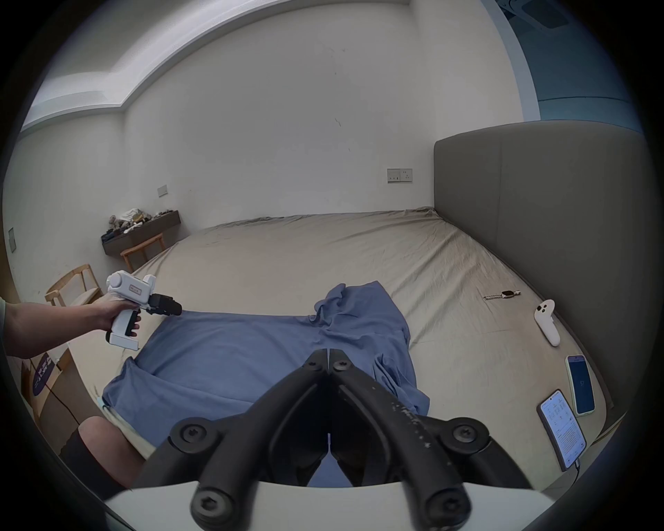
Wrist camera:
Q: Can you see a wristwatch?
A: yes
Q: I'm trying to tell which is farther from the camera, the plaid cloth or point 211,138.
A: I don't see any plaid cloth in this image.
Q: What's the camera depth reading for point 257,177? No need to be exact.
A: Estimated at 52 inches.
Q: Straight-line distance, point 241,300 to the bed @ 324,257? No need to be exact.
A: ~13 inches
